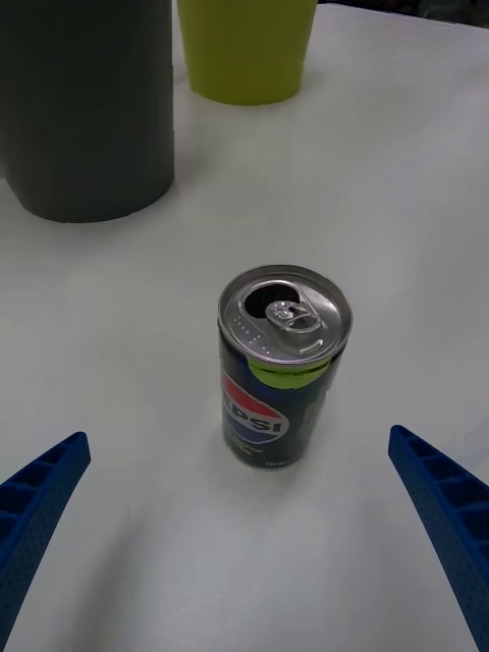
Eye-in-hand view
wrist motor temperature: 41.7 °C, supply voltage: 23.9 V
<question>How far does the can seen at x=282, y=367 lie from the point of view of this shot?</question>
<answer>14.6 centimetres.</answer>
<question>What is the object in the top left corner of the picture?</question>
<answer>It is a dark grey container shaped like a bucket or bin, only partly in view.</answer>
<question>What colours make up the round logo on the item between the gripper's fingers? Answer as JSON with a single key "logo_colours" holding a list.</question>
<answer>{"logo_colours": ["red", "white", "blue"]}</answer>
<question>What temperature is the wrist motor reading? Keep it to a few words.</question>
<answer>41.7 °C</answer>
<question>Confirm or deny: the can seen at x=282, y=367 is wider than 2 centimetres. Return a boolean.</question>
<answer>True</answer>
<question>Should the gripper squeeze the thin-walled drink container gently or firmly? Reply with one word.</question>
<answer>Gently</answer>
